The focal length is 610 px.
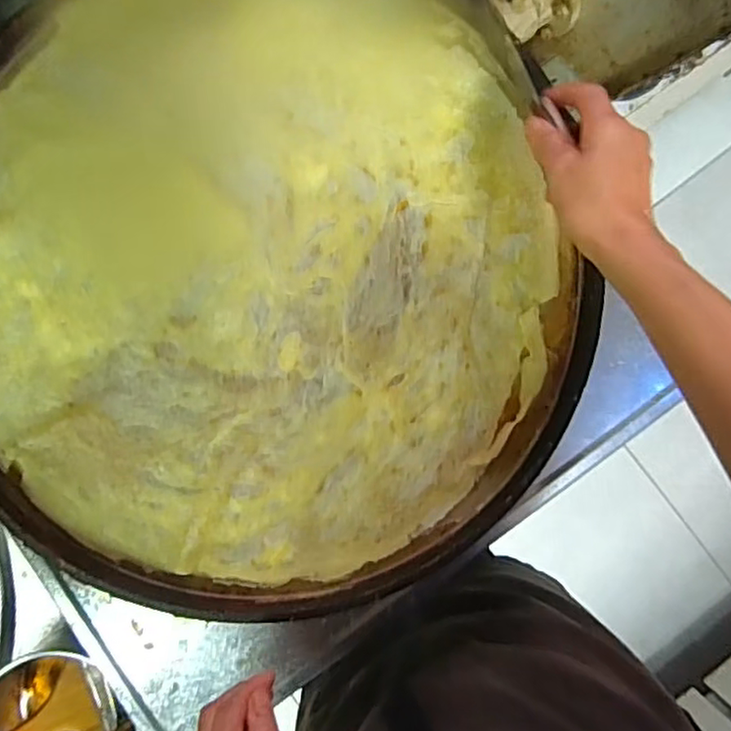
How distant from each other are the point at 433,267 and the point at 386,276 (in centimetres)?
3.9

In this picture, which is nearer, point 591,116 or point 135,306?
point 591,116

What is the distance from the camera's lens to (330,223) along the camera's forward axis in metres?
0.484

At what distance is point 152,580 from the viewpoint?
19.11 inches

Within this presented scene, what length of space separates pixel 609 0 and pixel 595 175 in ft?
1.346

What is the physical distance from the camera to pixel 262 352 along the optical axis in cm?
48.4

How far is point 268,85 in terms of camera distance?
0.480 meters

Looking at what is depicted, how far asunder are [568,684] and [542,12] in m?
0.667

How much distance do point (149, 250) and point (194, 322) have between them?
0.070m

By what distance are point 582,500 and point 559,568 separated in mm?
142

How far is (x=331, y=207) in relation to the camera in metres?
0.484

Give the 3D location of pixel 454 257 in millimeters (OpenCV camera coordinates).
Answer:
(70, -90, 489)

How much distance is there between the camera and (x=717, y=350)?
313mm

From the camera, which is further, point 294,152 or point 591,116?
point 294,152

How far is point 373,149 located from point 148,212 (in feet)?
0.625

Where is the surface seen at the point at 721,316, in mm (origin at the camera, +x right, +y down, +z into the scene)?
(176, -27, 318)

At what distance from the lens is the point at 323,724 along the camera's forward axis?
626mm

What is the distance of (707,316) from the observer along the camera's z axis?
1.049 feet

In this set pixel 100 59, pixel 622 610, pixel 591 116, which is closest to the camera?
pixel 591 116

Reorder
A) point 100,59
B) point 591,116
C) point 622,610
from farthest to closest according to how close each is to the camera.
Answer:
point 622,610, point 100,59, point 591,116

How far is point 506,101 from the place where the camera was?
48.9 centimetres

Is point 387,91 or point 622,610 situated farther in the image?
point 622,610

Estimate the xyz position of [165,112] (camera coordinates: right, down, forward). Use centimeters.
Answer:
(-16.8, -21.2, 47.6)
